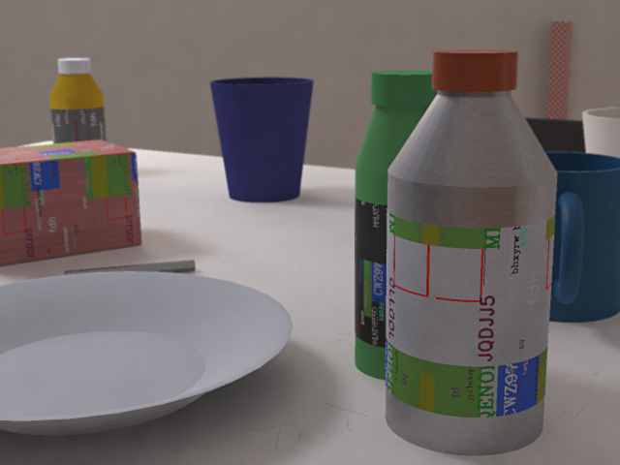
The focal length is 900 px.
<question>Distance of the cup @ x=263, y=136 from camera < 1000mm? Return a boolean.</question>
<answer>true</answer>
<question>How far is the bottle @ x=77, y=104 from me, looking through this camera?</question>
<answer>858mm</answer>
<question>farther from camera: point x=460, y=447 or point x=292, y=67?</question>
<answer>point x=292, y=67</answer>
<question>Need depth of point x=247, y=299 from the camera.</question>
<answer>436mm</answer>
<question>Point x=371, y=336: less than 700mm from camera? Return a boolean.</question>
<answer>true</answer>
<question>The bottle @ x=77, y=104 from the cup @ x=263, y=136, distance?</question>
<answer>227mm</answer>
<question>From this vantage point, how far off is point x=445, y=399?</question>
<answer>321mm</answer>
<question>Point x=505, y=388 is how far from the camera?</question>
<answer>319mm</answer>
